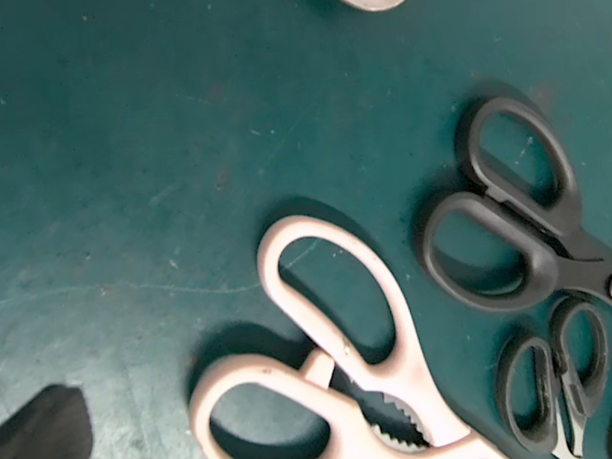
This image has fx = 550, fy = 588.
Prompt: Now determine: the spot at pixel (x=252, y=426) or the spot at pixel (x=168, y=102), which is farther from the camera?
(A) the spot at pixel (x=252, y=426)
(B) the spot at pixel (x=168, y=102)
Response: (A)

Prompt: Can you measure the spot at pixel (x=609, y=49) to the spot at pixel (x=527, y=150)?
(A) 6 centimetres
(B) 26 centimetres
(C) 12 centimetres
(D) 55 centimetres
Response: (A)

Prompt: Estimate the real-world distance between the spot at pixel (x=418, y=148) and the spot at pixel (x=168, y=102).
(A) 17 centimetres
(B) 9 centimetres
Response: (B)

Prompt: How far away from the viewer does the spot at pixel (x=491, y=175) sit?
(A) 19 centimetres
(B) 9 centimetres
(C) 2 centimetres
(D) 4 centimetres
Response: (A)

